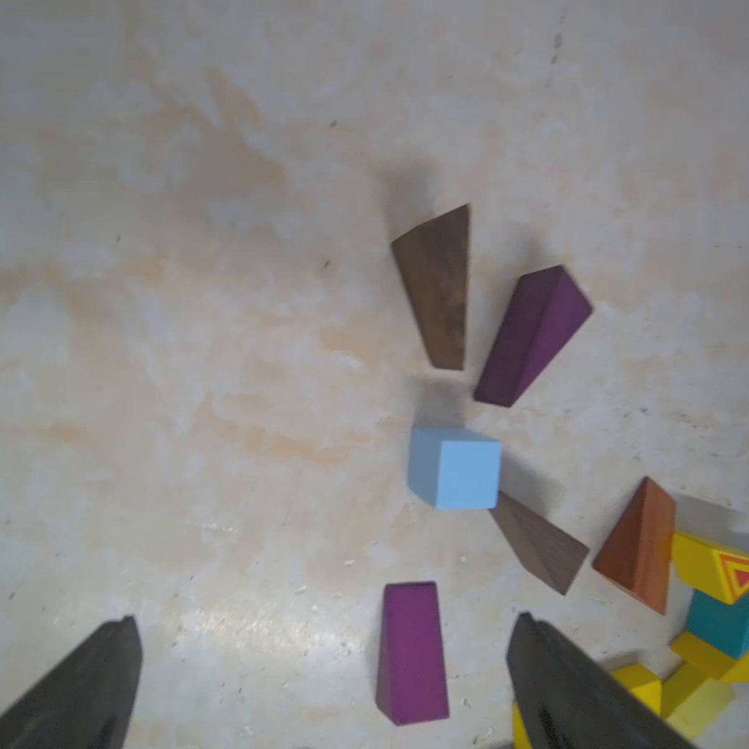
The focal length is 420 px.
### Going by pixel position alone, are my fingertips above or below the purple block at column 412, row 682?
above

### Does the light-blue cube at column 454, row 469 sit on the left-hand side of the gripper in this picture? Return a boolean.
false

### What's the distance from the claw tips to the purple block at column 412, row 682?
145 millimeters

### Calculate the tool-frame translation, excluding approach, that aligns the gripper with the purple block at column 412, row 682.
right by 49 millimeters, then down by 122 millimeters

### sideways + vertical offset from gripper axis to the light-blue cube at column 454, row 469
right by 62 millimeters, then down by 21 millimeters

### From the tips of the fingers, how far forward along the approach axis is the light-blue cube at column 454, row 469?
88 millimeters

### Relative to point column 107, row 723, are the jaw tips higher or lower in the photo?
higher

